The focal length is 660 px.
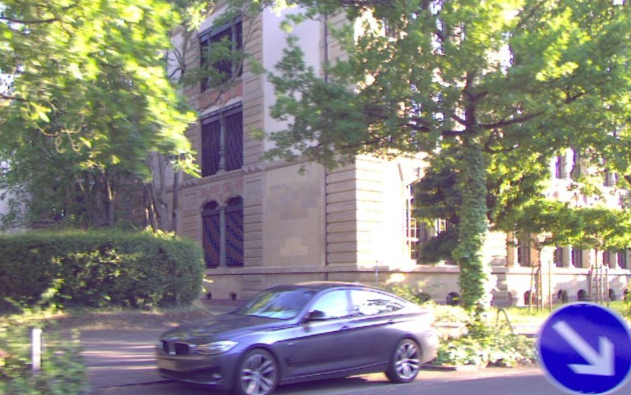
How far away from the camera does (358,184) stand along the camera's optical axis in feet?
92.4

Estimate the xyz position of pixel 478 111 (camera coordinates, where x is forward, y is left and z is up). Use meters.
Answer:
(15.59, -3.48, 1.78)

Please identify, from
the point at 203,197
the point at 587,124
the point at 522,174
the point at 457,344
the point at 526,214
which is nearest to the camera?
the point at 457,344

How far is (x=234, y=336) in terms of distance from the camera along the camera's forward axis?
8385mm

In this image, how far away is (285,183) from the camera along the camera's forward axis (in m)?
31.3

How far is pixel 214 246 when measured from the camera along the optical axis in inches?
1391

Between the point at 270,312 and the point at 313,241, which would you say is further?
the point at 313,241

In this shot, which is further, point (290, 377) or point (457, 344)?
point (457, 344)

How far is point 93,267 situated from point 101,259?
33 centimetres

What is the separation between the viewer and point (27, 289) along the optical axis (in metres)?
16.5

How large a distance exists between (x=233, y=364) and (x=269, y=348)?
65 centimetres

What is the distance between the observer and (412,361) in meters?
10.6

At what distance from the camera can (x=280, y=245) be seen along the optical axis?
103ft

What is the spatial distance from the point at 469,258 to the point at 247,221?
19.5 m

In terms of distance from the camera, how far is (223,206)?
34.7 m

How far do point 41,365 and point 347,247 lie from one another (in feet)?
68.5

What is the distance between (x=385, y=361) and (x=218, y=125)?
26724 mm

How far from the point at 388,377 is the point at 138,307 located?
961 centimetres

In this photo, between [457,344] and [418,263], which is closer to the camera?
[457,344]

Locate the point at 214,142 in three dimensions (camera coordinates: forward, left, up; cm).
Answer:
(3579, 552, 287)

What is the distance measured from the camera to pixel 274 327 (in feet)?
28.6

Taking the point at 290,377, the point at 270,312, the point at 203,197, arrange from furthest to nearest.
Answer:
the point at 203,197
the point at 290,377
the point at 270,312

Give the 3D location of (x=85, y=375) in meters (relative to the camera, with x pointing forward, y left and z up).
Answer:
(9.07, 3.31, -2.46)
